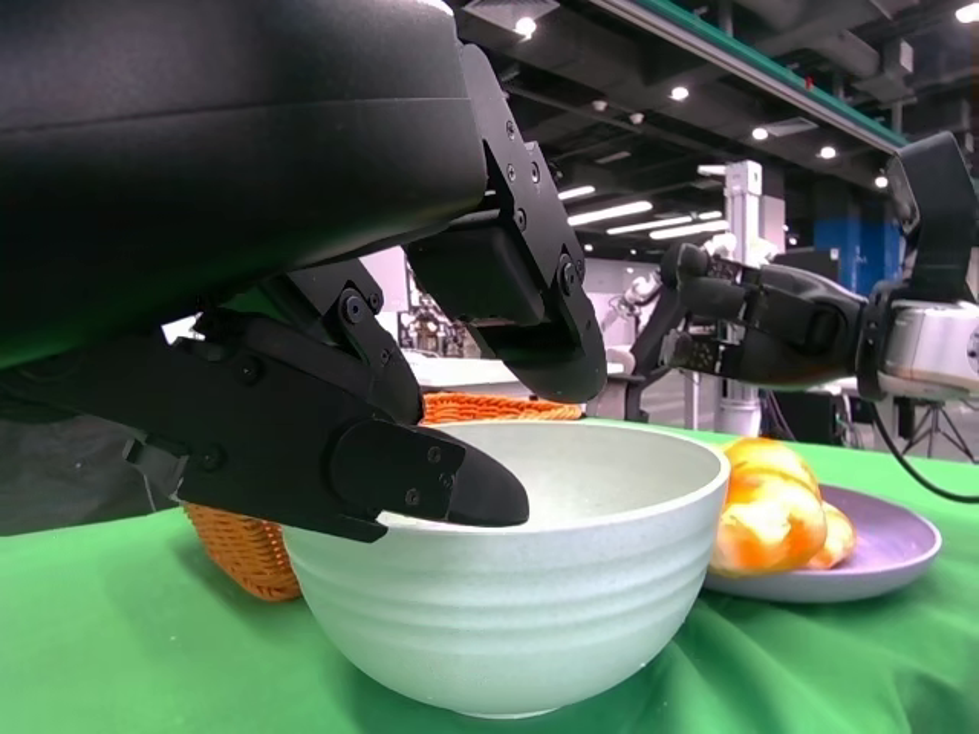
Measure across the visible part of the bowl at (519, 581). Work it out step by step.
True size ≈ 14.6 cm
Opposite edges: (294, 569), (704, 569)
Size in the image = 704 − 294 = 410 px
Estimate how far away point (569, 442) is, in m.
0.338
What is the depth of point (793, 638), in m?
0.283
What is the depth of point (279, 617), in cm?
32.1
